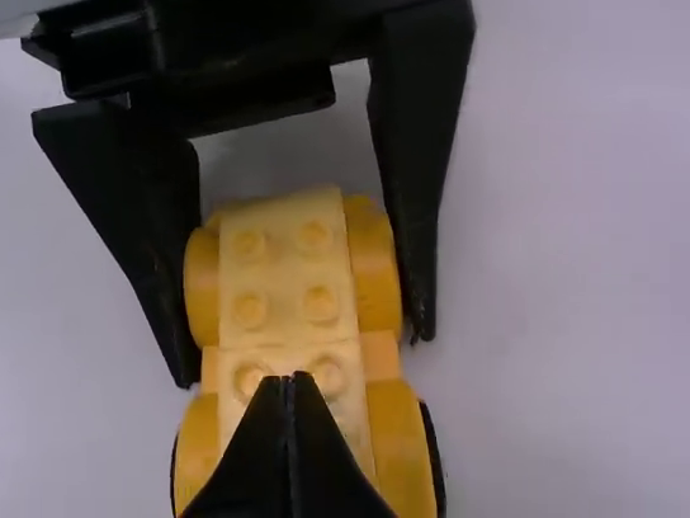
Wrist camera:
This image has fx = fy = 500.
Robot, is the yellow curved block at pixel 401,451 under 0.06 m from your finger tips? Yep
